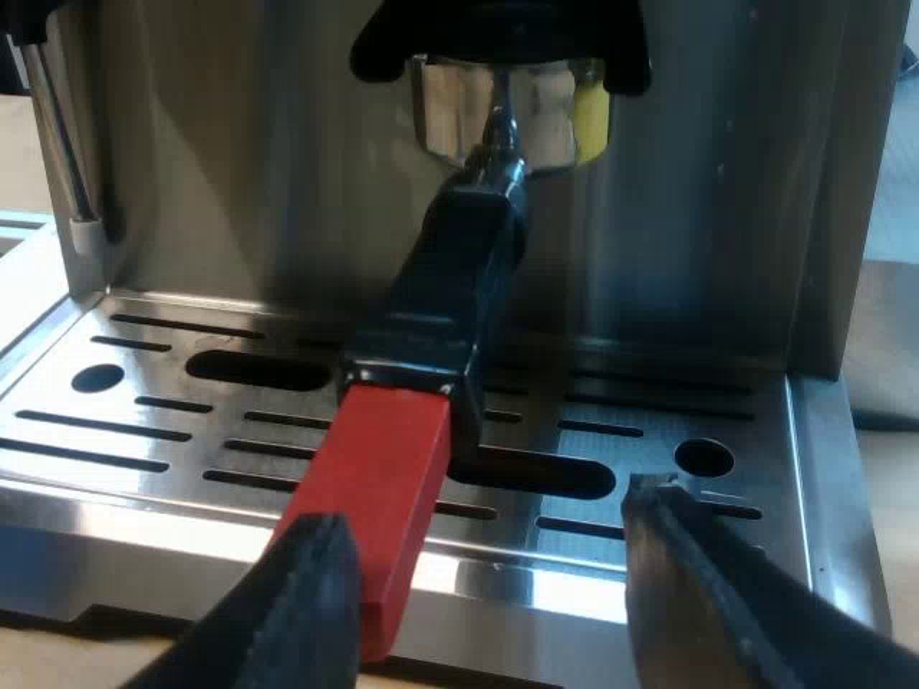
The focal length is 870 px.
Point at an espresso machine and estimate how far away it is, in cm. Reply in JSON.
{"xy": [250, 157], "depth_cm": 32.4}
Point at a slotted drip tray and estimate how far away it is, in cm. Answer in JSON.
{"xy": [161, 405], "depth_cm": 31.1}
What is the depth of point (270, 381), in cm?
32.8
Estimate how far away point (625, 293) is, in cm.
32.6
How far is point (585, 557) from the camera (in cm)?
25.0
